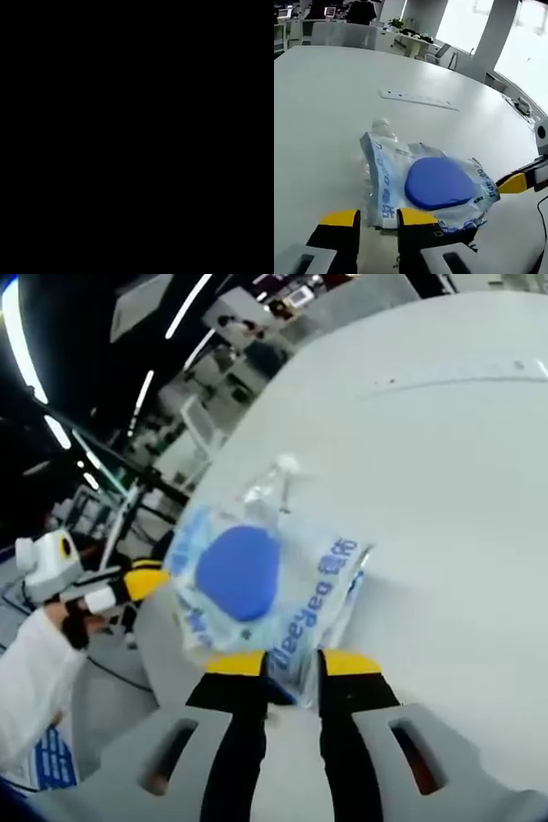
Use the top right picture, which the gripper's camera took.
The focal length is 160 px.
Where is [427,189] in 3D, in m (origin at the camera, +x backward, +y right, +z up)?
(-0.169, 0.020, -0.059)

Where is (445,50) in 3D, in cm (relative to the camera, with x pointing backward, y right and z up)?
(-266.0, 75.7, 166.2)

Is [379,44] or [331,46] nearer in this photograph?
[331,46]

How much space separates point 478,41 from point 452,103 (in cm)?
316.0

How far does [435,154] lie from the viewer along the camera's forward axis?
0.740 ft

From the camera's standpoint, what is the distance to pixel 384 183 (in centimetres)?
14.3

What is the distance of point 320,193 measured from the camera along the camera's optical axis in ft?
0.577

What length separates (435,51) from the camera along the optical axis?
10.197 feet

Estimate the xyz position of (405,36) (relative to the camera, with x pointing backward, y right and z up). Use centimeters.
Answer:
(-274.4, -1.0, 206.9)

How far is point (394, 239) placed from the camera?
17.0 centimetres

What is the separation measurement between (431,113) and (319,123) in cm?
30.3

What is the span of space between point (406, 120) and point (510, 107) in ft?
3.777

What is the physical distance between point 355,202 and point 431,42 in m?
3.686

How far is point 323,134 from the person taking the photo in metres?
0.250

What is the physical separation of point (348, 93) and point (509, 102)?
4.784 feet

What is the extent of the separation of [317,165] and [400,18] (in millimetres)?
6126

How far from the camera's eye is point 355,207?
18.4 centimetres

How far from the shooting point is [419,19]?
444.5cm

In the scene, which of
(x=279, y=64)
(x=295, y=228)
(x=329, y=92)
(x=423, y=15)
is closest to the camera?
(x=295, y=228)

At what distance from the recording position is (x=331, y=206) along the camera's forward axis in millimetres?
169

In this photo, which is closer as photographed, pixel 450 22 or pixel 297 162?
pixel 297 162

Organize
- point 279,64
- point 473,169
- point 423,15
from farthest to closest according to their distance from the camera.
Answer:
point 423,15 > point 279,64 > point 473,169
